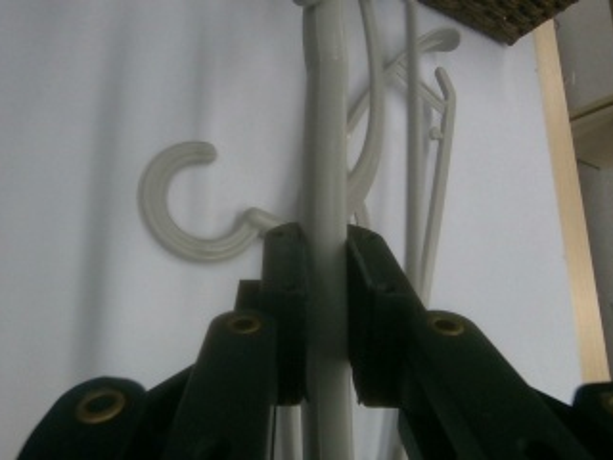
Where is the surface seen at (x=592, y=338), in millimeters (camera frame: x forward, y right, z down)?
(443, 292, 111)

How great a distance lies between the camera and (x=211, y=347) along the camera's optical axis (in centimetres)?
6.2

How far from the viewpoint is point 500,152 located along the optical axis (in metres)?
0.380

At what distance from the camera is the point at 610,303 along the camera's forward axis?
70.67 inches

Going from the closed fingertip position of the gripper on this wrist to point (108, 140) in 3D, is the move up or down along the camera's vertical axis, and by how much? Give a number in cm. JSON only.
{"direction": "up", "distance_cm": 4.9}

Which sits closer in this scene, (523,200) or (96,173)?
(96,173)

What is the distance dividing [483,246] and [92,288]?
0.936ft

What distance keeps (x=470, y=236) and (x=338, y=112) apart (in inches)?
10.60

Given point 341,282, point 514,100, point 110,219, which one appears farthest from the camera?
point 514,100

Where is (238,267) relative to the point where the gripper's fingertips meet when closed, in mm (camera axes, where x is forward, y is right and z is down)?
(106, -38, 13)

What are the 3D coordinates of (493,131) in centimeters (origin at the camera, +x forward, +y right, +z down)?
(37.9, 16.5, -8.8)

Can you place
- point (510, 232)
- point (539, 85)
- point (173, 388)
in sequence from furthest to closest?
point (539, 85) → point (510, 232) → point (173, 388)

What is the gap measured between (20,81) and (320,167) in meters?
0.164

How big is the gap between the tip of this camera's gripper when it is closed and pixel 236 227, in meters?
0.115

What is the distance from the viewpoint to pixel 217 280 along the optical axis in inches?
8.30

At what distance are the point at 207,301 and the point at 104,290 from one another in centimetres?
4.9

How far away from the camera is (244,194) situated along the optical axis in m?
0.228

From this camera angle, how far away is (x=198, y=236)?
0.686 ft

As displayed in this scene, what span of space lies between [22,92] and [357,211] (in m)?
0.190

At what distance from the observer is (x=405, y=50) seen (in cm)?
32.7

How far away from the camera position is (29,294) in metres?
0.164

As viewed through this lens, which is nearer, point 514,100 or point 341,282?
point 341,282

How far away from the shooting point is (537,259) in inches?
14.94

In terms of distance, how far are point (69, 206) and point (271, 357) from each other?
158mm

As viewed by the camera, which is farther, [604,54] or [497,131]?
[604,54]

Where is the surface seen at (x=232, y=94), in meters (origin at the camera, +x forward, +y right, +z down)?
(0.236, -0.042, -0.077)

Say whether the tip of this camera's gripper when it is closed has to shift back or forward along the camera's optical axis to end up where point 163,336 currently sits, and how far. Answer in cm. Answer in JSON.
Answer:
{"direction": "forward", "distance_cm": 7.8}
